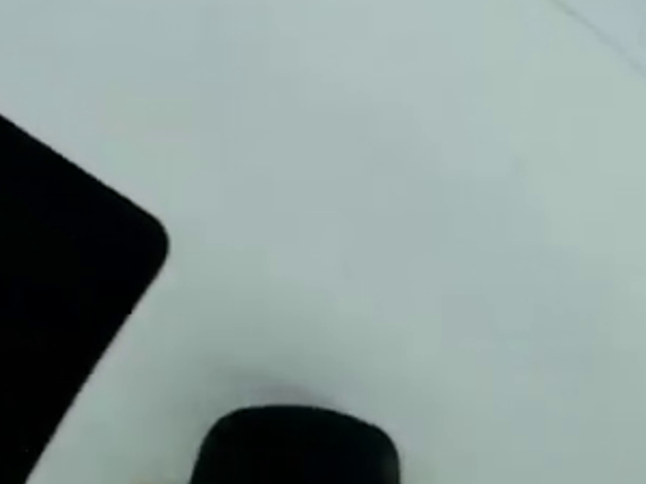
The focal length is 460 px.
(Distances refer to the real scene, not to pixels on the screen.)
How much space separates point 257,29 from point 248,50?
0.014m

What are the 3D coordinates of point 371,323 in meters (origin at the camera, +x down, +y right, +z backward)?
(0.027, 0.016, -0.151)

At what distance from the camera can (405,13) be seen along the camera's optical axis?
200mm

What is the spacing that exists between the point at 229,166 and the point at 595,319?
6.27 inches

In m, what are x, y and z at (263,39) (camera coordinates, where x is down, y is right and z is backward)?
(-0.088, -0.024, -0.182)

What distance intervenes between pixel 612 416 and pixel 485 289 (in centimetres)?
8.3

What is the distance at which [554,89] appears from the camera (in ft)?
0.661

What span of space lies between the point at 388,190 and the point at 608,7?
0.245 metres

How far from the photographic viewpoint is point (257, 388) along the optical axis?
13.9 cm

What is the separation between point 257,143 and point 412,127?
62 mm

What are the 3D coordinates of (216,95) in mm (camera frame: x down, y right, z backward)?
(-58, -41, -170)

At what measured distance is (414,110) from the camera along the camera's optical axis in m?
0.181

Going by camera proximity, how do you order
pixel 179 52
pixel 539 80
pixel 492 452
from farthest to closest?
pixel 539 80 → pixel 179 52 → pixel 492 452

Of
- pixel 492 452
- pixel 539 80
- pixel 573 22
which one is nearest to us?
pixel 492 452

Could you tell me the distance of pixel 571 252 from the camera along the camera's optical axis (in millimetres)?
173

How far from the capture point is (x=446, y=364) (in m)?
0.151

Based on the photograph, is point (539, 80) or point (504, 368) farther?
point (539, 80)

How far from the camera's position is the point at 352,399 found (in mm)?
142

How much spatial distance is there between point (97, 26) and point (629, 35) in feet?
1.051

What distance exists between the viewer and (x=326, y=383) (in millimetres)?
143

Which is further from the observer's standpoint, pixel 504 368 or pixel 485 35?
pixel 485 35

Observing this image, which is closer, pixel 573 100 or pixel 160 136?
pixel 160 136

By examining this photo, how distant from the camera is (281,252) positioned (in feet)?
0.505
